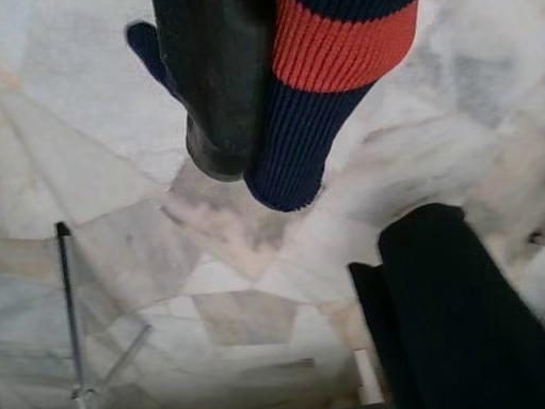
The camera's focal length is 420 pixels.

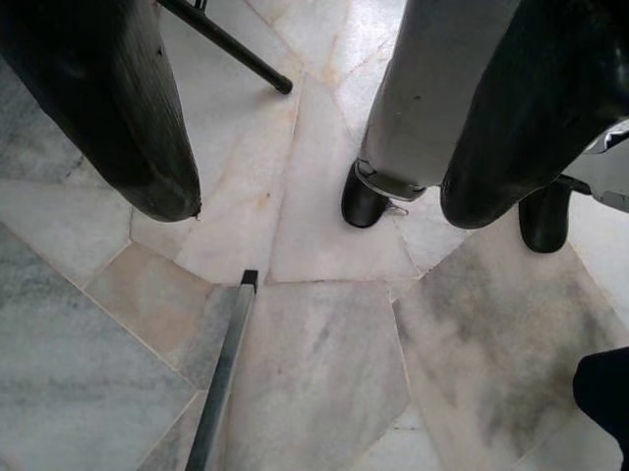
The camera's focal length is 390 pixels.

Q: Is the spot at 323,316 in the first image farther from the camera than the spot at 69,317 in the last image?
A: Yes
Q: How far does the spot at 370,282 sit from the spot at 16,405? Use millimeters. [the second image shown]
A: 596 millimetres
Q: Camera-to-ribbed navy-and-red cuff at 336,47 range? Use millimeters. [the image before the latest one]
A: 60 millimetres
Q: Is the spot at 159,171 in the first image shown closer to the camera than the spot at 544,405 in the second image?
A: No
